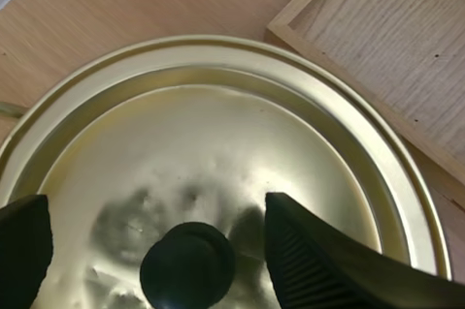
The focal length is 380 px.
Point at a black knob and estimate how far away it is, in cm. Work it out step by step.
Position in the image: (187, 269)
Edges: (160, 239), (216, 302)
Size in the image = √((216 − 160)² + (302 − 239)²) = 84 px
Real size ≈ 2.4 cm
Depth = focal length × real size ÷ size in the image = 380 × 2.4 ÷ 84 = 10.9 cm
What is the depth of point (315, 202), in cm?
13.3
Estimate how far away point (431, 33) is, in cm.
20.4
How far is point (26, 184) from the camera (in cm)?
14.5
